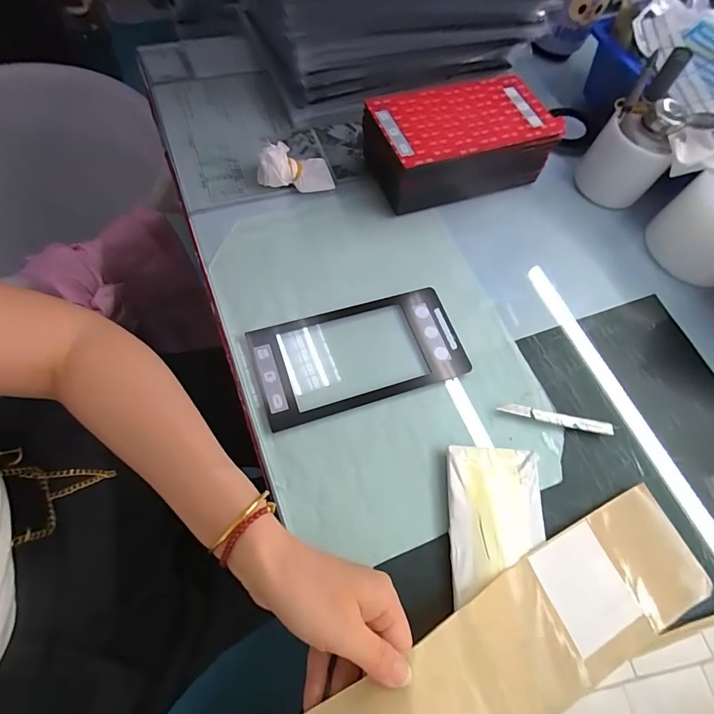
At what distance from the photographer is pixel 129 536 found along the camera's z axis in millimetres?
416

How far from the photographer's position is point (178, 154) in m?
0.47

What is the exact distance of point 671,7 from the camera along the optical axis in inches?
20.75

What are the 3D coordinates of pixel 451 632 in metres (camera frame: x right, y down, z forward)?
(0.064, 0.187, 0.278)

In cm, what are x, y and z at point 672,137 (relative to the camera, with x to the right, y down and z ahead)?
(35.0, -24.3, 45.3)

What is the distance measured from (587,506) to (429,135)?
389 millimetres

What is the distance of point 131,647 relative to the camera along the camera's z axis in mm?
378

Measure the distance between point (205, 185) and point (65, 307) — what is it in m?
0.23

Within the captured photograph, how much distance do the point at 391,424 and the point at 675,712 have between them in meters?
0.29

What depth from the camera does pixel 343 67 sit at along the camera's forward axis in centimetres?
48.7

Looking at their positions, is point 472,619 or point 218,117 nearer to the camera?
point 472,619

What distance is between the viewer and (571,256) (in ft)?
1.87

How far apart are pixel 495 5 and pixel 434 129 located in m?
0.19

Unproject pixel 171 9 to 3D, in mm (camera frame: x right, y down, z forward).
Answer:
(-767, -1436, 1693)

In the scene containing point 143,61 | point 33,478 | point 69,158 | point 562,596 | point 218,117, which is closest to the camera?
point 562,596

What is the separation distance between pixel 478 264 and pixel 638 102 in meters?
0.25

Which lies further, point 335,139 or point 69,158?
point 69,158

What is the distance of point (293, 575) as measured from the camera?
0.24m

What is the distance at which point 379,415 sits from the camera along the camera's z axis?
0.37 m

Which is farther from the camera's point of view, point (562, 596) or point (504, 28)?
point (504, 28)

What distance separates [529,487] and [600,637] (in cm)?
11.6

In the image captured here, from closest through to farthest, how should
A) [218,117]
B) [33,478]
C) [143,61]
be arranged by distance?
[33,478] < [218,117] < [143,61]

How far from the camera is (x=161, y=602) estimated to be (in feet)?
1.31
